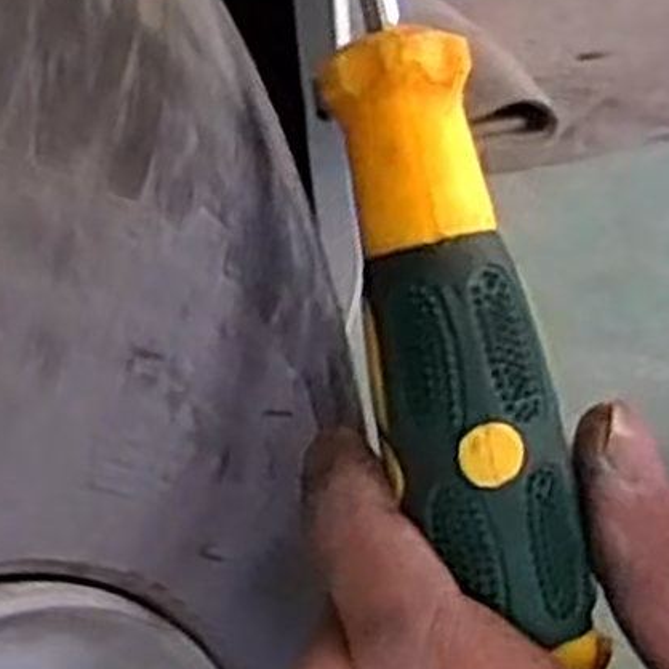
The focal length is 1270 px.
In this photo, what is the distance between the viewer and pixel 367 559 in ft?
0.661

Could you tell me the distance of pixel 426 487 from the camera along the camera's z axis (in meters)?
0.207

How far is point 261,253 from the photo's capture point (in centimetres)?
22.3

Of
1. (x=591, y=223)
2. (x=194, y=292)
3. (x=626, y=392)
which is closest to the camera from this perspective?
(x=194, y=292)

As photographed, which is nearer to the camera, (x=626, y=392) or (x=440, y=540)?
(x=440, y=540)

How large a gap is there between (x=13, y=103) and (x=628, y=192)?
1335 millimetres

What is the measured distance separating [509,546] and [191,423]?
56 mm

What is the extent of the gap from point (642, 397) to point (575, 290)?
19.7 cm

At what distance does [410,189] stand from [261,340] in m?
0.041

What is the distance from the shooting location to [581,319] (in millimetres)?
1175

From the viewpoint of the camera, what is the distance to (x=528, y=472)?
20.6cm

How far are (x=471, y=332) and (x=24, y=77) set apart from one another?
0.093m

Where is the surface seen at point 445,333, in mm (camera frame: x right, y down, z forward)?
(18, 0, 208)

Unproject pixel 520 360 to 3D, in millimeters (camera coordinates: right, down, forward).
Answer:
(31, 4, 211)

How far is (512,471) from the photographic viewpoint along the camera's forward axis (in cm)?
20.5

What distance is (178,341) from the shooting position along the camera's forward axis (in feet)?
0.628

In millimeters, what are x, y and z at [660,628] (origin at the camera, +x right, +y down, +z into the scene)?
(54, 49, 205)

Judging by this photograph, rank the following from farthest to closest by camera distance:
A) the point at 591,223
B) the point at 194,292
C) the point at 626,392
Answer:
the point at 591,223 > the point at 626,392 > the point at 194,292

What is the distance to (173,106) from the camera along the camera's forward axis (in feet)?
0.592

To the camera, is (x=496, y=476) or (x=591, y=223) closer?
(x=496, y=476)

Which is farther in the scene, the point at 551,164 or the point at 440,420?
the point at 551,164

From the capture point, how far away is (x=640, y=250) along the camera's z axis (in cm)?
130.0

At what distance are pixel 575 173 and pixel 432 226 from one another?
1.269 metres
